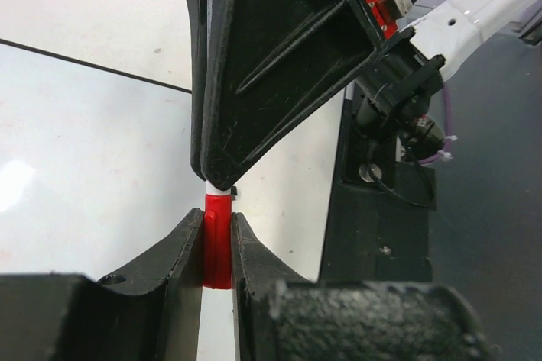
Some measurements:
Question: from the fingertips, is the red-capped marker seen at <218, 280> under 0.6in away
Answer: No

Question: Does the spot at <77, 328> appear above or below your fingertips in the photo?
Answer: Below

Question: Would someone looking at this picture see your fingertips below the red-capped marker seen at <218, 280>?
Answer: No

